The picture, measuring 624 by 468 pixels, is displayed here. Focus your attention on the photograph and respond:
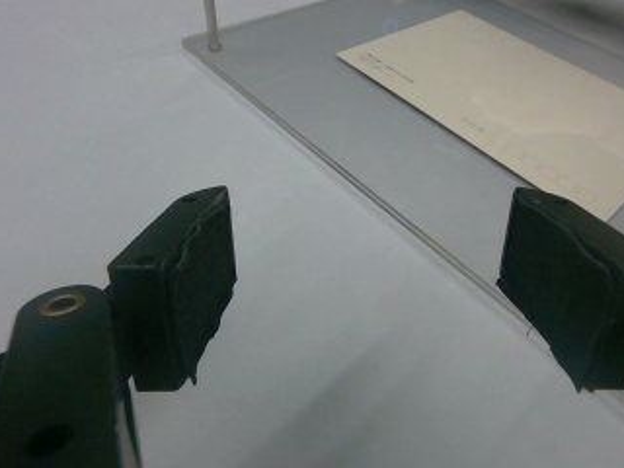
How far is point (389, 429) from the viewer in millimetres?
128

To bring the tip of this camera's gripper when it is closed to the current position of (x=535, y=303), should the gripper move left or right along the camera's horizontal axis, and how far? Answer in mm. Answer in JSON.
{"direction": "right", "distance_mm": 37}

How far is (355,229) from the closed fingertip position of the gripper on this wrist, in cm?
7.3

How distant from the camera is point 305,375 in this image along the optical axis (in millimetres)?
138

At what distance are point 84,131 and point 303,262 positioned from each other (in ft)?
0.433

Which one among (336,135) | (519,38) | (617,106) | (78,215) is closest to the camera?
(78,215)

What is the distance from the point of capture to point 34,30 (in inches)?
10.91

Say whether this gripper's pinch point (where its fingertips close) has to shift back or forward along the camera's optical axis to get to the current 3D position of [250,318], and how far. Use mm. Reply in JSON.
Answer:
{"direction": "forward", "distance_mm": 44}

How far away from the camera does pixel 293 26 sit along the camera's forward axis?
0.982 feet

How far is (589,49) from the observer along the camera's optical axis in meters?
0.304

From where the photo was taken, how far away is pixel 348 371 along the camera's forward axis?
0.458 ft

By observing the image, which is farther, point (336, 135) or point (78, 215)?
point (336, 135)

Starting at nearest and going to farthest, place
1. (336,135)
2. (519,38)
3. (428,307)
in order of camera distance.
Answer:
(428,307), (336,135), (519,38)

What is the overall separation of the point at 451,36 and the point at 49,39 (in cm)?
26.6

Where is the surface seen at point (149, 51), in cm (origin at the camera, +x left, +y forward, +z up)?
(10.0, 26.8, 11.3)

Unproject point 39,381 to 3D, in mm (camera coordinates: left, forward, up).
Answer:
(36, 59, -20)

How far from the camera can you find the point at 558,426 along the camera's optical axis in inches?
5.07

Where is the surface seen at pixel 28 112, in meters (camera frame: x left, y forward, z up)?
(0.142, 0.223, 0.061)

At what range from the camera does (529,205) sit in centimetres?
9.4

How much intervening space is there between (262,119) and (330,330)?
0.417 feet

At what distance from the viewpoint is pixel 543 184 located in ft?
0.664

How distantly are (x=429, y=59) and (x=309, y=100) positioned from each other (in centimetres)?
9.8

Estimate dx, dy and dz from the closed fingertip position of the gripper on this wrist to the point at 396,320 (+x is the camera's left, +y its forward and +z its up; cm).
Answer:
(-1.8, 4.5, -3.6)

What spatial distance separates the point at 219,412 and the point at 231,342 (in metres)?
0.023

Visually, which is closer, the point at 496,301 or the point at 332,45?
the point at 496,301

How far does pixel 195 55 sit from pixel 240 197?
12.9cm

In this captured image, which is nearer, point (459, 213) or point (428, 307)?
point (428, 307)
